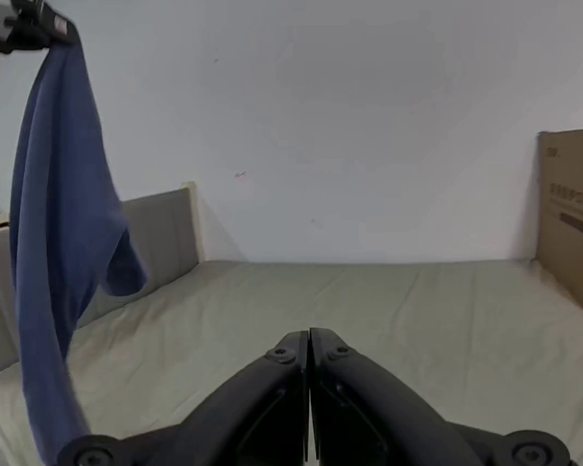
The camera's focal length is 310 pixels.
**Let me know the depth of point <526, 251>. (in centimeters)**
100.1

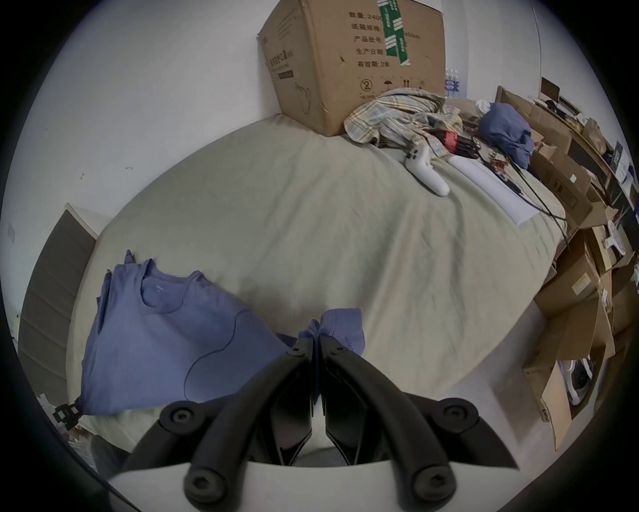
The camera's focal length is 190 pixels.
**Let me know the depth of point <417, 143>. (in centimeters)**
32.8

